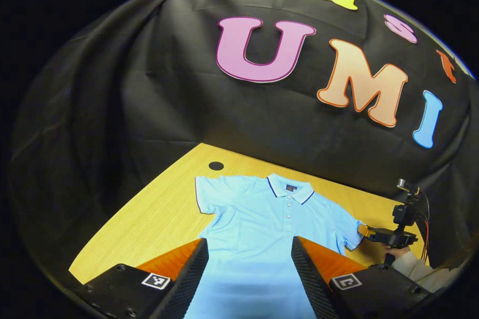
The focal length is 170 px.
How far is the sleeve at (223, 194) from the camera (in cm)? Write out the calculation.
Actual span ≈ 12.7 cm
Edge pixels: (196, 195), (241, 194)
Span in pixels = √((241 − 196)² + (195 − 194)²) = 45 px
Distance from the camera = focal length × actual span / span in pixels = 170 × 12.7 / 45 = 48.0 cm
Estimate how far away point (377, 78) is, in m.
0.35
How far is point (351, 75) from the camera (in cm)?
37.8
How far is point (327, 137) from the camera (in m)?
0.53
